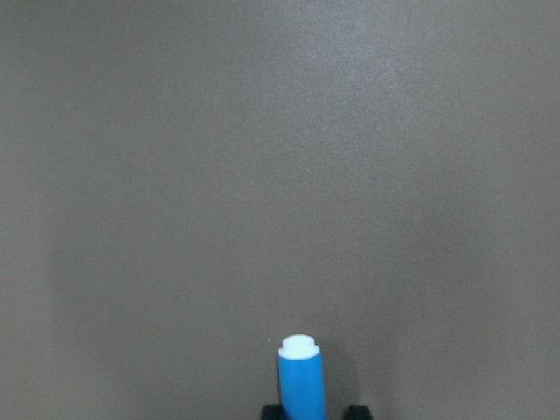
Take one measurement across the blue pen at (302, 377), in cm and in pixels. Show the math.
Actual span: about 1.5 cm
Edges: (279, 379), (322, 376)
Apparent span = sqrt((322 - 279)^2 + (379 - 376)^2) = 43 px
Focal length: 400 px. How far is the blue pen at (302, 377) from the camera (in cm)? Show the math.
Distance from the camera = focal length * actual span / apparent span = 400 * 1.5 / 43 = 14.0 cm
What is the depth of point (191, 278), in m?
0.160
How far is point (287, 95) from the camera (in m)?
0.165
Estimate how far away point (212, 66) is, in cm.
16.7
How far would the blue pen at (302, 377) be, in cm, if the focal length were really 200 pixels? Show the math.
Distance from the camera = focal length * actual span / apparent span = 200 * 1.5 / 43 = 7.0 cm
